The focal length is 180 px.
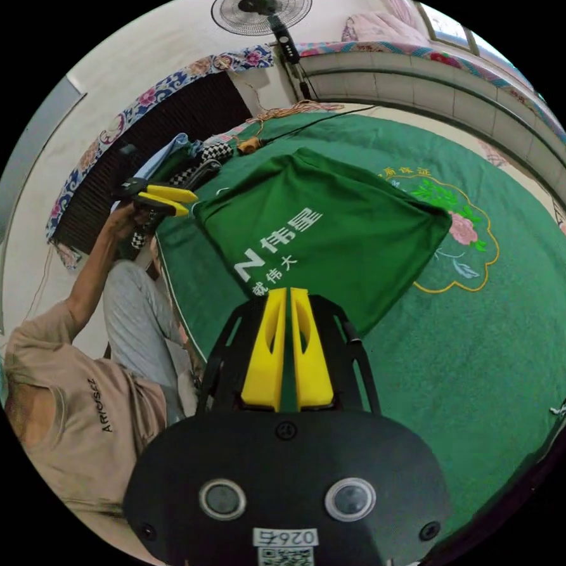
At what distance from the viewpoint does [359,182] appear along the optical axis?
30.4 centimetres

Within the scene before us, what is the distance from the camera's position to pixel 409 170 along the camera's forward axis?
313mm

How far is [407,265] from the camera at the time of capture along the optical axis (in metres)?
0.234

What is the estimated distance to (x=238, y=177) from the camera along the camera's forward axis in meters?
0.548

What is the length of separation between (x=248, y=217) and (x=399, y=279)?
319mm

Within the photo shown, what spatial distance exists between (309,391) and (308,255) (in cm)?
25.1

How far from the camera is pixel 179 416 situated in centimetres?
39.5

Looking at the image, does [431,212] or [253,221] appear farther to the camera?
[253,221]

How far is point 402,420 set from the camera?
0.155m

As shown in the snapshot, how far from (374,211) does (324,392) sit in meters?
0.318

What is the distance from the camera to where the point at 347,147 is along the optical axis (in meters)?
0.420

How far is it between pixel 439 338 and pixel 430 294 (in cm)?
6.7

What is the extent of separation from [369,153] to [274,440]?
0.575 metres

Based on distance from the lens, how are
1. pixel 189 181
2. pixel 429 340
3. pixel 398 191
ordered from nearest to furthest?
pixel 429 340 → pixel 398 191 → pixel 189 181

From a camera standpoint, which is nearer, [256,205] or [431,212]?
[431,212]

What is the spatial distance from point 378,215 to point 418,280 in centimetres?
13.1

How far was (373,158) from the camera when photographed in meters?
0.366

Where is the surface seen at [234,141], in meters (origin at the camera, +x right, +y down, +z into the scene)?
(-0.257, -0.750, 0.754)

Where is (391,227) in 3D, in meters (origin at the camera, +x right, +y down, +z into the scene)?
(0.182, -0.096, 0.261)

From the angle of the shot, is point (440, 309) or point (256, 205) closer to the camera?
point (440, 309)

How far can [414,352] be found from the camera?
189mm

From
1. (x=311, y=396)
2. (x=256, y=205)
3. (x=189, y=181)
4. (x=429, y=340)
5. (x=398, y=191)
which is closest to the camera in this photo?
(x=311, y=396)

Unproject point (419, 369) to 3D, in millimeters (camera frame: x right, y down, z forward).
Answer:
(182, 113, 176)
